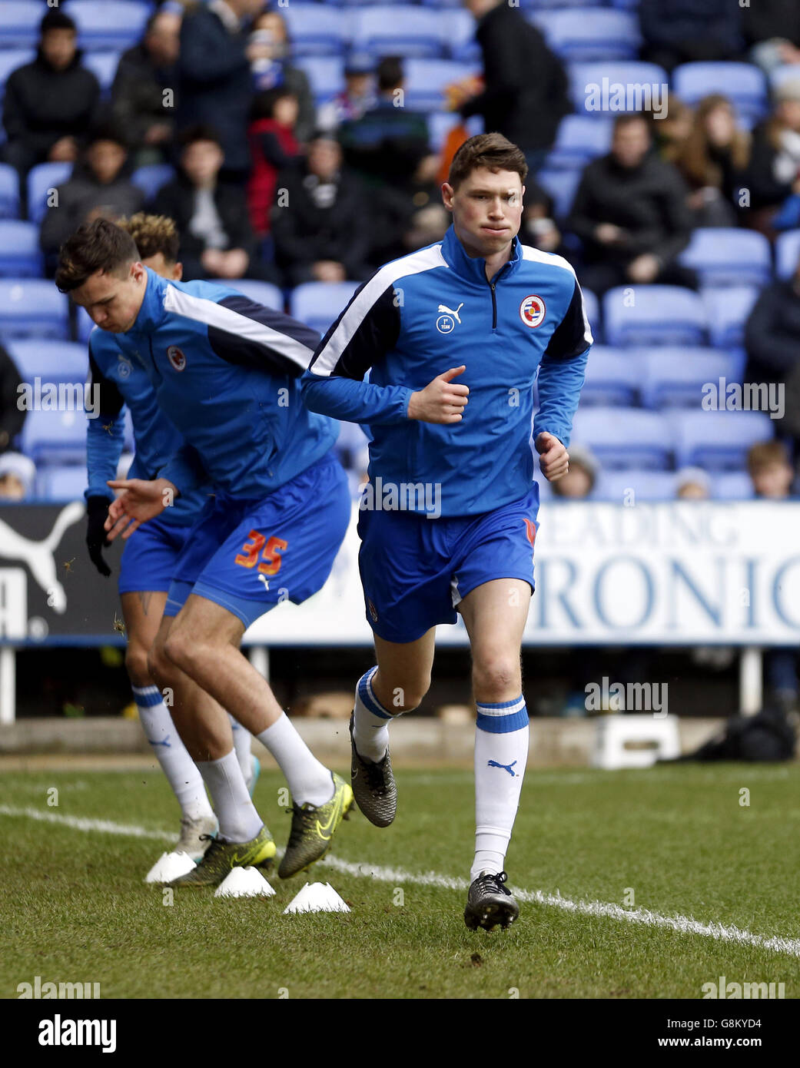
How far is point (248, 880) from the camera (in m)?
5.156
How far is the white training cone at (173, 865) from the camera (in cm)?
555.1
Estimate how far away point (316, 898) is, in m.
4.746
